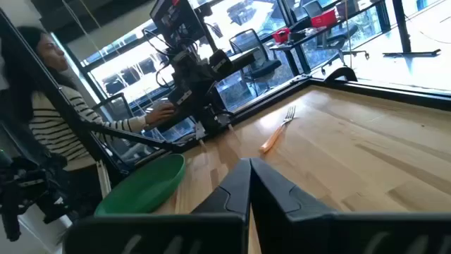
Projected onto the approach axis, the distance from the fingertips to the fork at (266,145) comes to 14.7in.
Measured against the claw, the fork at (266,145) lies right.
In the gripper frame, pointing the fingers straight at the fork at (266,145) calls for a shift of 2.8in right and 6.4in down.
